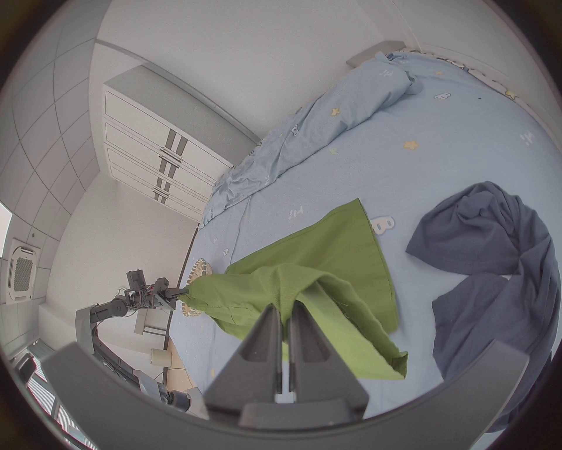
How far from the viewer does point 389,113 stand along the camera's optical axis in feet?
1.01

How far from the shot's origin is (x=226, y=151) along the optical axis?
4.147ft

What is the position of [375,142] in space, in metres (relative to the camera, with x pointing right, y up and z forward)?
(0.240, 0.209, 0.316)

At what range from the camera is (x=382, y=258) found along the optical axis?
21.3 cm

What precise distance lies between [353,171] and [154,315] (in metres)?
3.87

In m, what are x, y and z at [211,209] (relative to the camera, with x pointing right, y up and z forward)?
(-0.495, 0.116, 1.026)

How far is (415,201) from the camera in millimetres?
205

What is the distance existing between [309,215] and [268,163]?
0.36 meters

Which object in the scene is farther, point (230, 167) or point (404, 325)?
point (230, 167)

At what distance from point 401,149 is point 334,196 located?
0.619ft

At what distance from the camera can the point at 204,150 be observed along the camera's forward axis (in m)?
1.15

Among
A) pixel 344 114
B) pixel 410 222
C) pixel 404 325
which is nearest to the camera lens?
pixel 404 325

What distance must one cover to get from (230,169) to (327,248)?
1304 millimetres

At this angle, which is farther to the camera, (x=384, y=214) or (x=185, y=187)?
(x=185, y=187)

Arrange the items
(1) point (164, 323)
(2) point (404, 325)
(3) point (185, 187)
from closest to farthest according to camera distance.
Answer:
(2) point (404, 325), (3) point (185, 187), (1) point (164, 323)

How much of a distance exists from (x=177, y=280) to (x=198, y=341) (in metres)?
3.12

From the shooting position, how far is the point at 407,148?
24.3 cm

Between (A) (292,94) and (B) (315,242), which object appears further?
(A) (292,94)

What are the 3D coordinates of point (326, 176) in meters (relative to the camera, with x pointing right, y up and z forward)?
(0.127, 0.133, 0.396)

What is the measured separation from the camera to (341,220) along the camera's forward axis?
0.964ft

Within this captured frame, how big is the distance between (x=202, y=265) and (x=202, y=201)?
151.7 centimetres

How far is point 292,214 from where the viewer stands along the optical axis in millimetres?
433

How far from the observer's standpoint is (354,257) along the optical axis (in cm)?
24.7
